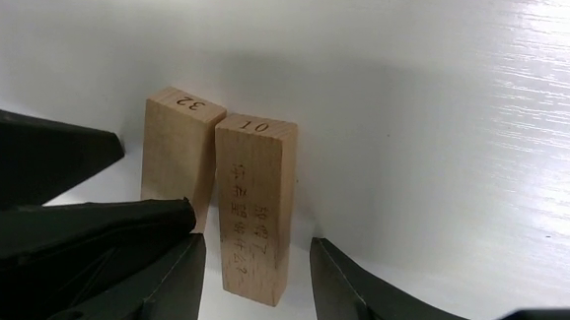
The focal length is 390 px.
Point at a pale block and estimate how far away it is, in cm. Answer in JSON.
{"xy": [255, 147], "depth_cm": 12.4}
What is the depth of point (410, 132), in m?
0.115
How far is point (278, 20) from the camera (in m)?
0.115
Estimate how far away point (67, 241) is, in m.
0.095
